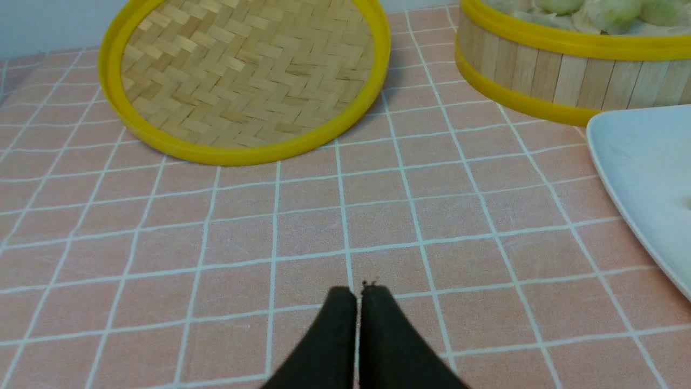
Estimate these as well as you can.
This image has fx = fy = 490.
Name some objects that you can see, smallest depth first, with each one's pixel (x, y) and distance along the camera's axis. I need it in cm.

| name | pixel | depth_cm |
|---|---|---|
| white plate | [642, 158] | 34.4 |
| yellow bamboo basket | [539, 71] | 38.5 |
| yellow woven bamboo lid | [215, 81] | 45.5 |

